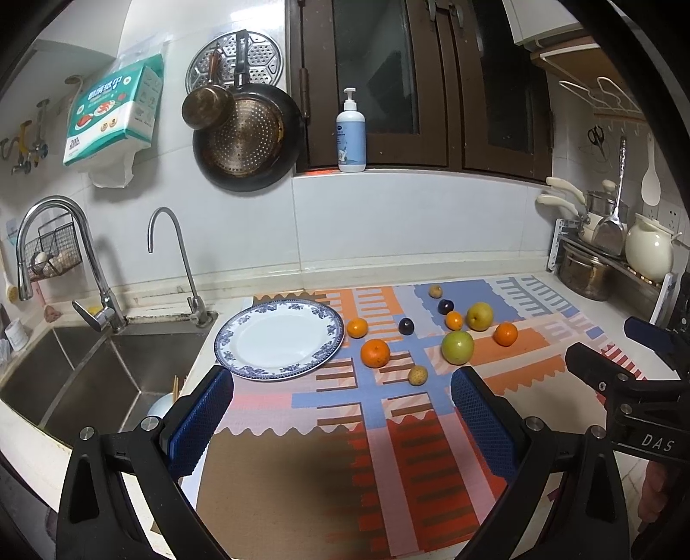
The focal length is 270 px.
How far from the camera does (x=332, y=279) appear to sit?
0.582 meters

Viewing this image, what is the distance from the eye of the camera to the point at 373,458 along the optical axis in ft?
0.774

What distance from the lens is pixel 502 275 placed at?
1.994ft

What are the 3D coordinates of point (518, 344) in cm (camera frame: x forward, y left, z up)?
(36.9, -29.7, -8.7)

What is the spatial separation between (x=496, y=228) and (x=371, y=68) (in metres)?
0.495

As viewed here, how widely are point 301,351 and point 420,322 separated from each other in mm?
211

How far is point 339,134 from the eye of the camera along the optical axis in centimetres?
47.0

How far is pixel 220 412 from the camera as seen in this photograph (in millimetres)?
90

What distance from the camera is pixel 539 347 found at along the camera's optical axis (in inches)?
13.95

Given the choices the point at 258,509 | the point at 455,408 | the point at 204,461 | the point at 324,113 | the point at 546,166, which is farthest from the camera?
the point at 546,166

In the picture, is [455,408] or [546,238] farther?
[546,238]

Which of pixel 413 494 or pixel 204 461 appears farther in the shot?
pixel 204 461

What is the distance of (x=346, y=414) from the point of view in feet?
0.956

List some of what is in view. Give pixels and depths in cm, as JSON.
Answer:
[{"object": "plate", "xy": [242, 340], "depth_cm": 42.1}]

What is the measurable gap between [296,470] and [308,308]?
31.0cm

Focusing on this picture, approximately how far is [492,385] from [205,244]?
602 millimetres

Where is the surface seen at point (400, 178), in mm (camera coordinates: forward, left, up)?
(506, -121, 237)

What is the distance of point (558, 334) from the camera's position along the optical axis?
374mm
